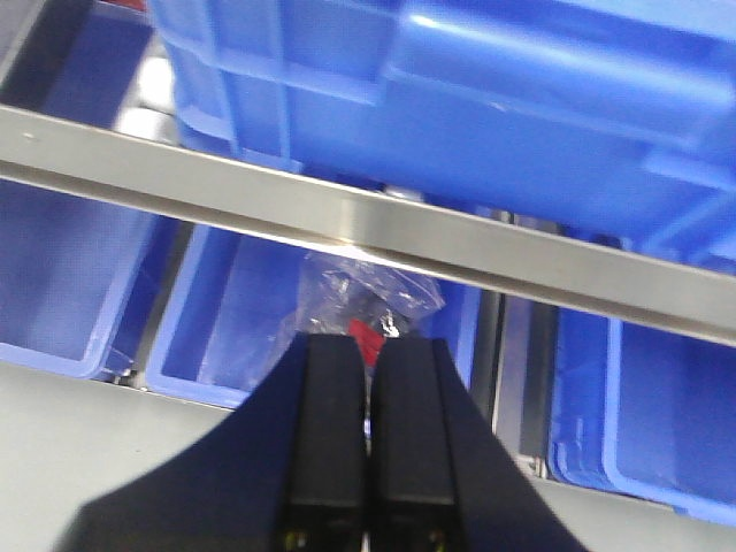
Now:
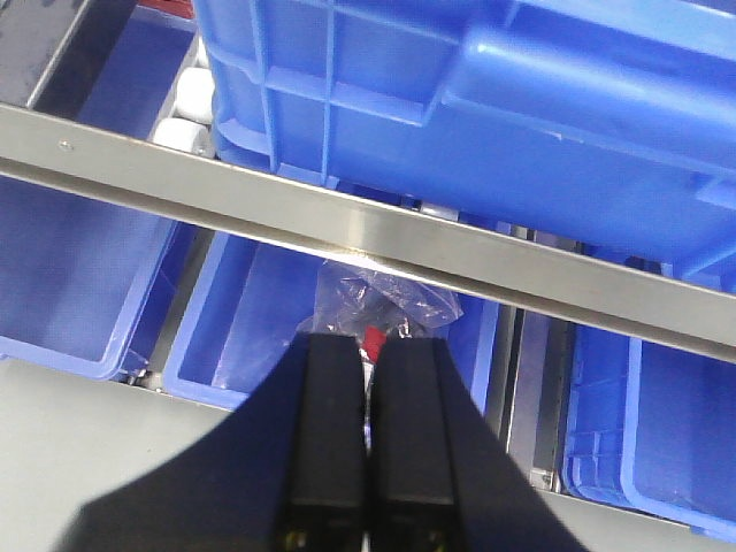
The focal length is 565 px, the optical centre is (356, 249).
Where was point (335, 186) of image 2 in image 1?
[298, 171]
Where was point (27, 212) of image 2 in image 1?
[7, 214]
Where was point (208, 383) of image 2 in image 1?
[193, 379]
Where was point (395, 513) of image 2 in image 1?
on the gripper
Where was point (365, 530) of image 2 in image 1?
on the gripper
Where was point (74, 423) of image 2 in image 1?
[60, 425]
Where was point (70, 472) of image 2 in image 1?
[58, 474]
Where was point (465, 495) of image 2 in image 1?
on the gripper
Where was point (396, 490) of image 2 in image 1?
on the gripper
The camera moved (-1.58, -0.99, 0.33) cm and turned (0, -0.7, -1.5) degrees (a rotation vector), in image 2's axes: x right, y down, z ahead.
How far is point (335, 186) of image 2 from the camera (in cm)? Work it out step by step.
In image 1: (298, 171)
Lens distortion: small
Without the rotation = (298, 171) rotated by (0, 0.7, 1.5) degrees = (307, 170)
Disparity in x = 307 - 335 = -28 px
Pixels from centre = 307 - 356 = -49 px
Depth = (focal length * move right - pixels from centre * move ahead) / disparity = (565 * (-1.58) - (-49) * 0.33) / (-28) = (-892.7 - (-16.17)) / (-28) = -876.53 / (-28) = 31.3 cm
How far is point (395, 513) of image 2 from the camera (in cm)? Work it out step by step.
In image 1: it moves with the camera, so can't triangulate
Depth by eye: about 7.5 cm
